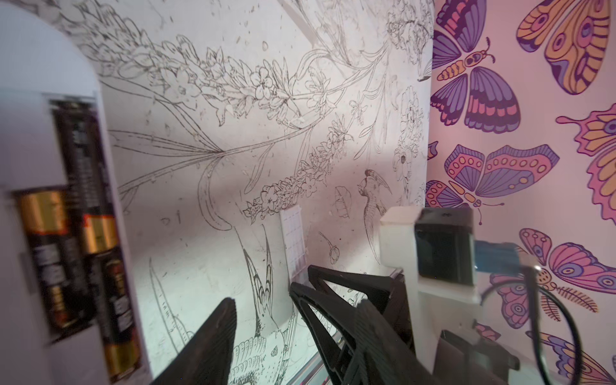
Prompt: Could you tell me how far to the left or right the battery at (106, 265) is from the fingers in cm?
Response: 6.6 cm to the left

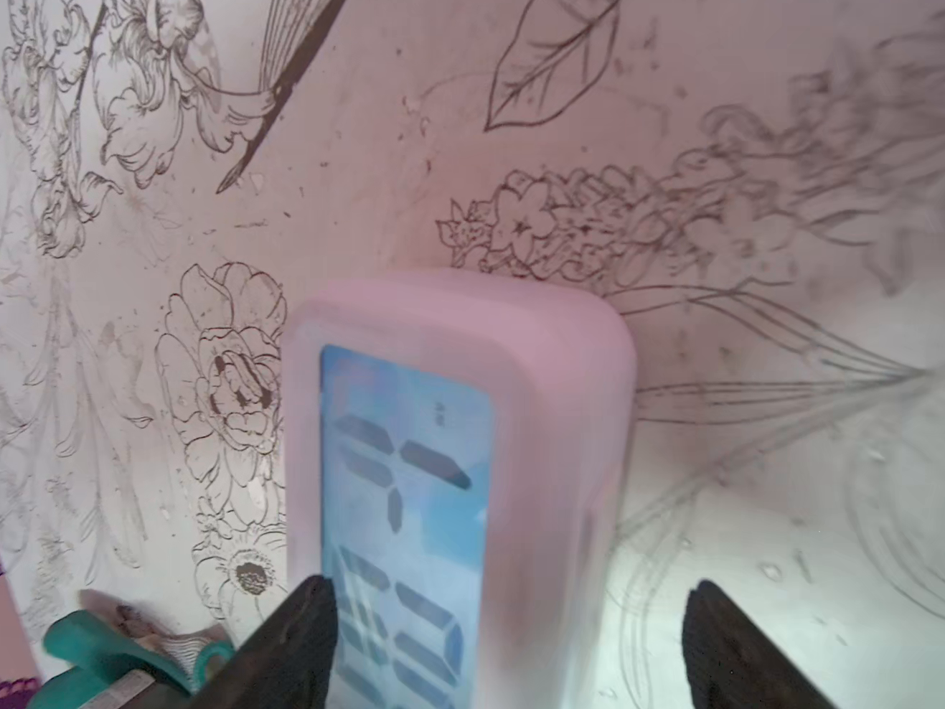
Prompt: Could you tell me how far to the left or right the alarm at (484, 654) is from the fingers in cm?
Response: 0.5 cm to the left

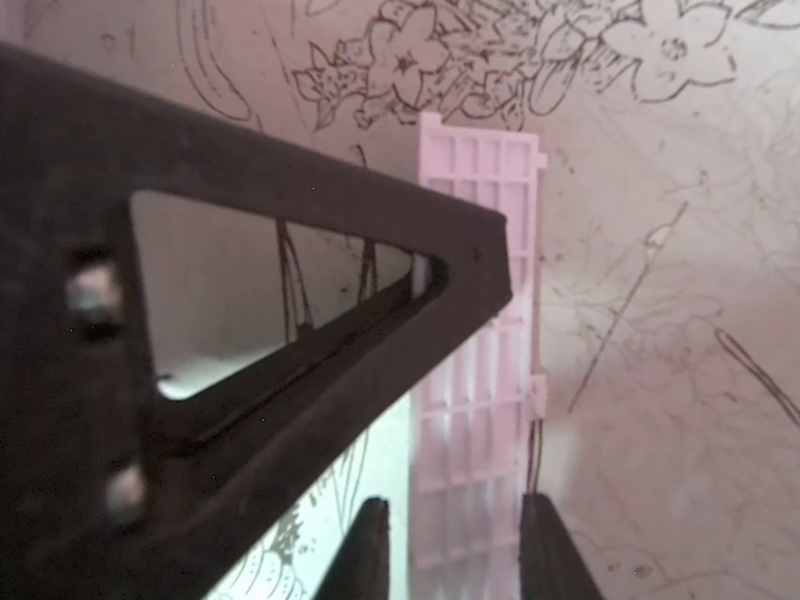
Prompt: Could you tell me how far to the left or right the gridded white cover at (479, 400) is from the fingers in cm?
Response: 0.4 cm to the right

